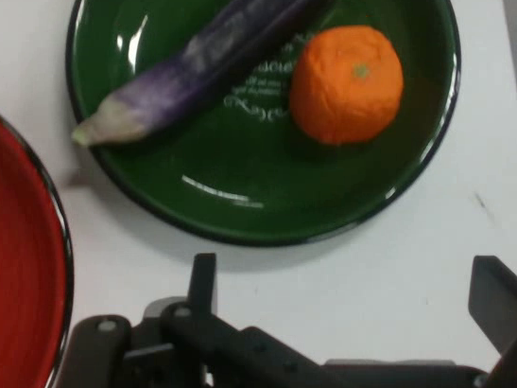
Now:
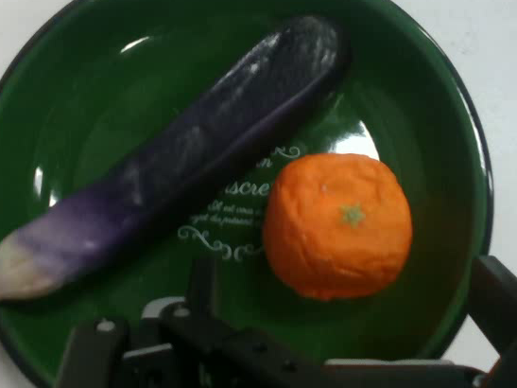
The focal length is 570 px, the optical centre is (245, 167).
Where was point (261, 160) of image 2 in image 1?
[284, 45]
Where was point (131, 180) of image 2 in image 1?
[195, 54]
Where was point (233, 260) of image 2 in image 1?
[267, 121]
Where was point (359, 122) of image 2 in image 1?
[360, 11]
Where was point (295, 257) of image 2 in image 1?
[319, 105]
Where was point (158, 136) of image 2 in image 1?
[210, 22]
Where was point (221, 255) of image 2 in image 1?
[258, 117]
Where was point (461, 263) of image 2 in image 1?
[439, 108]
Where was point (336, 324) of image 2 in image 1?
[346, 161]
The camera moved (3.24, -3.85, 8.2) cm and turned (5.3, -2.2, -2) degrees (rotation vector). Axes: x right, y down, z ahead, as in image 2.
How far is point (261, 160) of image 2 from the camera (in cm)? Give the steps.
Same point in image 1: (284, 45)
Lens distortion: small
With the camera's turn undone = (284, 45) rotated by (-5.3, 2.2, 2) degrees = (309, 101)
Shift in y = 101 - 160 = -59 px
Pixels from centre = 101 - 167 = -66 px
Depth = (focal length × move down - pixels from centre × move ahead) / shift = (570 × (-3.85) - (-66) × 8.2) / (-59) = (-2194.5 - (-541.2)) / (-59) = -1653.3 / (-59) = 28.0 cm
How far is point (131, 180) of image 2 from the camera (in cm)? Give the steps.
Same point in image 1: (195, 54)
Lens distortion: small
With the camera's turn undone = (195, 54) rotated by (-5.3, 2.2, 2) degrees = (221, 107)
Shift in x = 221 - 131 = 90 px
Pixels from centre = 221 - 245 = -24 px
Depth = (focal length × move right - pixels from centre × move ahead) / shift = (570 × 3.24 - (-24) × 8.2) / 90 = (1846.8 - (-196.8)) / 90 = 2043.6 / 90 = 22.7 cm
